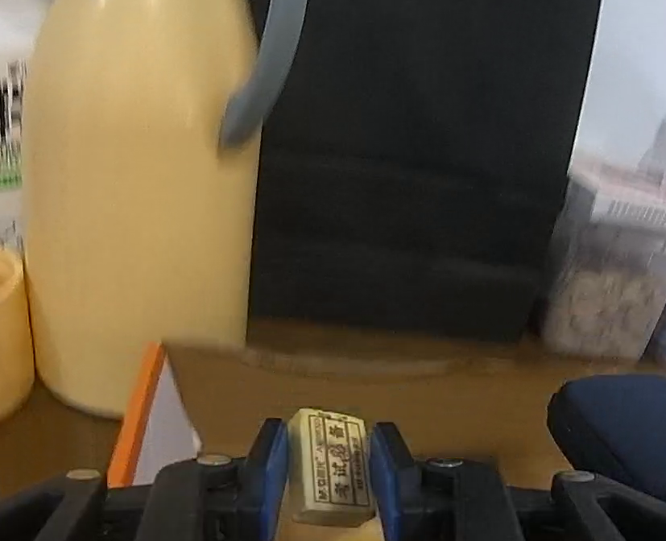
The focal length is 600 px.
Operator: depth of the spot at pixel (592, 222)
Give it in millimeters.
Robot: The camera sees the spot at pixel (592, 222) at a depth of 413 millimeters.
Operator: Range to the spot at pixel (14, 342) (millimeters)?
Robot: Relative to the camera, the spot at pixel (14, 342) sits at a depth of 305 millimeters.
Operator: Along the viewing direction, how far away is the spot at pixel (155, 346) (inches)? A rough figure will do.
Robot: The estimated depth of the spot at pixel (155, 346) from the camera is 11 inches.
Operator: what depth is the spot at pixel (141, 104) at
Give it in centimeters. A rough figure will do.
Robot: The spot at pixel (141, 104) lies at roughly 27 centimeters from the camera.
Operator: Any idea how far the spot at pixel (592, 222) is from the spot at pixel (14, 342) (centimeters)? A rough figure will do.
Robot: As the crow flies, the spot at pixel (592, 222) to the spot at pixel (14, 342) is 39 centimeters.
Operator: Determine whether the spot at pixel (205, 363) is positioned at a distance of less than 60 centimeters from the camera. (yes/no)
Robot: Yes
